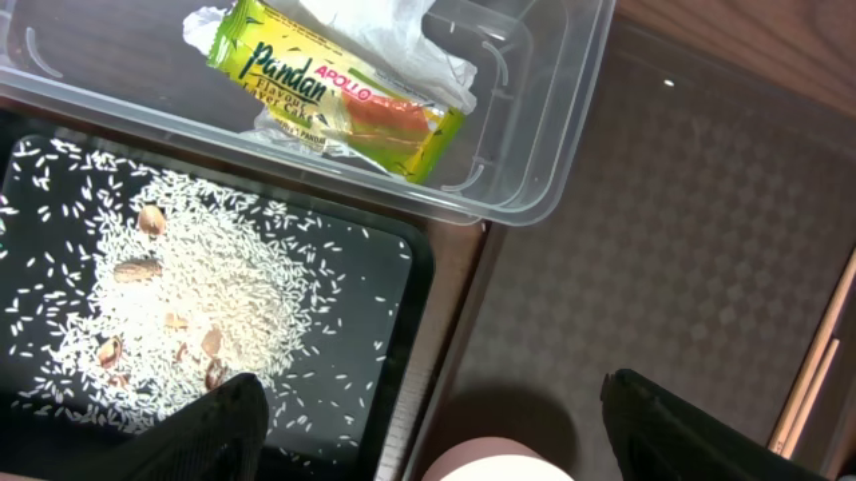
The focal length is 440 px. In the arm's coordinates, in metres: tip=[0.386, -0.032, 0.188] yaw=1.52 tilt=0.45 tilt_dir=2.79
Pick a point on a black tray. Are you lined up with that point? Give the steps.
Black tray: at (391, 275)
Where the gripper would land: (388, 284)
Offset right in the picture ≈ 0.002 m
Offset up in the picture ≈ 0.006 m
Picture right, in the arm's axes = (cos(yaw), sin(yaw)) = (cos(1.52), sin(1.52)) = (0.051, 0.999)
Picture up, in the arm's axes = (-sin(yaw), cos(yaw)) = (-0.999, 0.051)
Move = offset right × picture right + offset up × picture up = 0.002 × (0.051, 0.999) + 0.006 × (-0.999, 0.051) = (-0.006, 0.002) m
New position = tip + move = (0.386, -0.032) + (-0.006, 0.002) = (0.380, -0.030) m
Length of the move = √((-0.006)² + 0.002²) = 0.006 m
Lined up (within 0.02 m)? 0.006 < 0.02, so yes
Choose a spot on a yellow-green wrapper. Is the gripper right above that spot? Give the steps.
Yellow-green wrapper: at (335, 100)
Where the gripper would land: (388, 284)
Offset right in the picture ≈ -0.032 m
Offset up in the picture ≈ 0.110 m
Picture right, in the arm's axes = (cos(yaw), sin(yaw)) = (cos(1.52), sin(1.52)) = (0.051, 0.999)
Picture up, in the arm's axes = (-sin(yaw), cos(yaw)) = (-0.999, 0.051)
Move = offset right × picture right + offset up × picture up = -0.032 × (0.051, 0.999) + 0.110 × (-0.999, 0.051) = (-0.112, -0.026) m
New position = tip + move = (0.386, -0.032) + (-0.112, -0.026) = (0.274, -0.058) m
Length of the move = √((-0.112)² + (-0.026)²) = 0.115 m
Lined up (within 0.02 m)? 0.115 ≥ 0.02, so no
